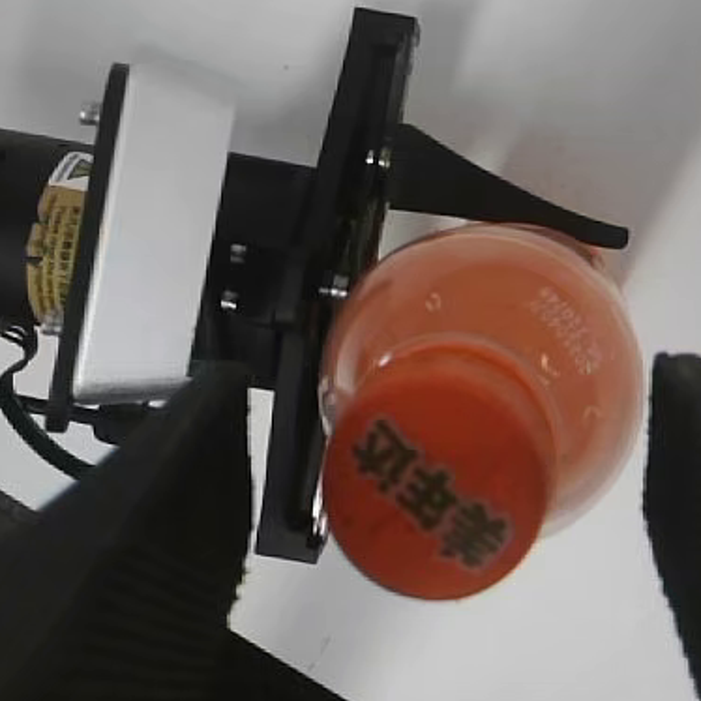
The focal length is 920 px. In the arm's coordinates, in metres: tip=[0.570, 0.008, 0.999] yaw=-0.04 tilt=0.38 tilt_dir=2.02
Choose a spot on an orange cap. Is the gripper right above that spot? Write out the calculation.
Orange cap: at (441, 452)
Going straight down, the gripper lands at: (451, 427)
Error right in the image ~ 0.000 m
Error up in the image ~ -0.001 m
Image right, in the arm's axes = (cos(yaw), sin(yaw)) = (cos(-0.04), sin(-0.04)) = (0.999, -0.040)
Image up, in the arm's axes = (-sin(yaw), cos(yaw)) = (0.040, 0.999)
Move = error right * image right + error up * image up = 0.000 * (0.999, -0.040) + (-0.001) * (0.040, 0.999) = (0.000, -0.001) m
Target = tip + move = (0.570, 0.008) + (0.000, -0.001) = (0.570, 0.007) m
Distance to move = sqrt(0.000**2 + (-0.001)**2) = 0.001 m
Lined up (within 0.02 m)? 0.001 < 0.02, so yes
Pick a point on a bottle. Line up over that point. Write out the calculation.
Bottle: at (482, 381)
Going straight down, the gripper lands at: (451, 427)
Error right in the image ~ 0.005 m
Error up in the image ~ 0.007 m
Image right, in the arm's axes = (cos(yaw), sin(yaw)) = (cos(-0.04), sin(-0.04)) = (0.999, -0.040)
Image up, in the arm's axes = (-sin(yaw), cos(yaw)) = (0.040, 0.999)
Move = error right * image right + error up * image up = 0.005 * (0.999, -0.040) + 0.007 * (0.040, 0.999) = (0.005, 0.007) m
Target = tip + move = (0.570, 0.008) + (0.005, 0.007) = (0.575, 0.015) m
Distance to move = sqrt(0.005**2 + 0.007**2) = 0.009 m
Lined up to begin with (within 0.02 m)? 0.009 < 0.02, so yes
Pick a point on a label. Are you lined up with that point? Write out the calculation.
Label: at (53, 240)
Going straight down, the gripper lands at: (451, 427)
Error right in the image ~ -0.127 m
Error up in the image ~ 0.011 m
Image right, in the arm's axes = (cos(yaw), sin(yaw)) = (cos(-0.04), sin(-0.04)) = (0.999, -0.040)
Image up, in the arm's axes = (-sin(yaw), cos(yaw)) = (0.040, 0.999)
Move = error right * image right + error up * image up = -0.127 * (0.999, -0.040) + 0.011 * (0.040, 0.999) = (-0.126, 0.016) m
Target = tip + move = (0.570, 0.008) + (-0.126, 0.016) = (0.444, 0.024) m
Distance to move = sqrt((-0.126)**2 + 0.016**2) = 0.127 m
Lined up (within 0.02 m)? 0.127 >= 0.02, so no
